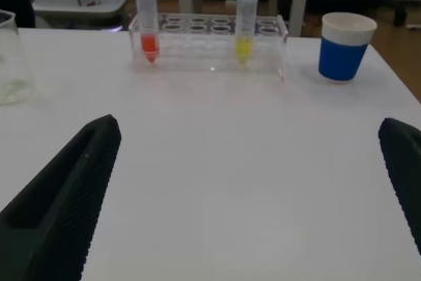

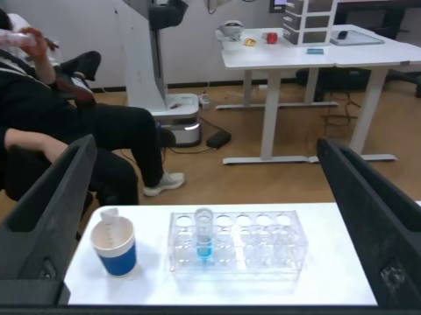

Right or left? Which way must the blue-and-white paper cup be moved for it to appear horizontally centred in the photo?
right

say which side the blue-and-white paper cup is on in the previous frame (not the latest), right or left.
right

